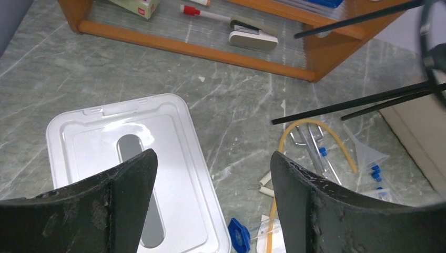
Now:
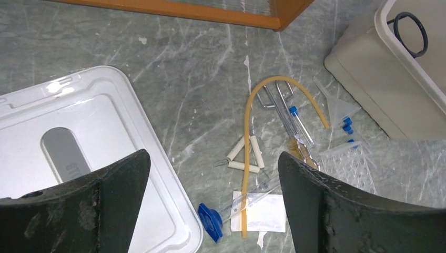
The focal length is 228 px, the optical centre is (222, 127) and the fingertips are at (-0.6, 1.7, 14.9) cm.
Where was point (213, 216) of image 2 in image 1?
[243, 230]
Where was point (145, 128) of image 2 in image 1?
[195, 145]
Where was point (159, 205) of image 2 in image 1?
[195, 213]
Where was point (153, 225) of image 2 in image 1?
[188, 230]
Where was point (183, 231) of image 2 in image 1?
[214, 241]
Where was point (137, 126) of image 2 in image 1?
[188, 142]
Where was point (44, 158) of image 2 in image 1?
[117, 156]
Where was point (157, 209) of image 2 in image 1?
[193, 216]
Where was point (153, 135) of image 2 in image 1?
[200, 152]
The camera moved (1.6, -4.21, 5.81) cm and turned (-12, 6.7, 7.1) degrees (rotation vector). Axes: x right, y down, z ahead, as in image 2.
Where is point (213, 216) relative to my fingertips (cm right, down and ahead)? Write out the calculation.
Same point in image 1: (243, 230)
Lens distortion: small
With the camera's turn undone = (243, 230) rotated by (12, -6.7, -7.1) degrees = (225, 175)
Disparity in y = 175 - 216 = -41 px
Pixels from centre = 175 - 127 = 48 px
Depth = (focal length · move down - pixels from centre · move ahead) / disparity = (228 · (-4.21) - 48 · 5.81) / (-41) = (-959.88 - 278.88) / (-41) = -1238.76 / (-41) = 30.2 cm
Right of the camera = (x - centre x) · depth / focal length = (213 - 222) · 30.2 / 228 = -1.2 cm
Down from the camera = (y - centre y) · depth / focal length = (216 - 127) · 30.2 / 228 = 11.8 cm
Offset = (right, down, depth) - fingertips = (-1.2, 11.8, 30.2) - (-0.6, 1.7, 14.9) = (-0.6, 10.1, 15.3) cm
Would the fingertips close on that exact spot? no
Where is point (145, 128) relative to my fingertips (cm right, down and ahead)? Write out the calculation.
Same point in image 1: (195, 145)
Lens distortion: small
With the camera's turn undone = (195, 145) rotated by (12, -6.7, -7.1) degrees = (167, 102)
Disparity in y = 102 - 128 = -26 px
Pixels from centre = 102 - 127 = -25 px
Depth = (focal length · move down - pixels from centre · move ahead) / disparity = (228 · (-4.21) - (-25) · 5.81) / (-26) = (-959.88 - (-145.25)) / (-26) = -814.63 / (-26) = 31.3 cm
Right of the camera = (x - centre x) · depth / focal length = (145 - 222) · 31.3 / 228 = -10.6 cm
Down from the camera = (y - centre y) · depth / focal length = (128 - 127) · 31.3 / 228 = 0.1 cm
Offset = (right, down, depth) - fingertips = (-10.6, 0.1, 31.3) - (-0.6, 1.7, 14.9) = (-10.0, -1.6, 16.4) cm
Would the fingertips close on that exact spot? no
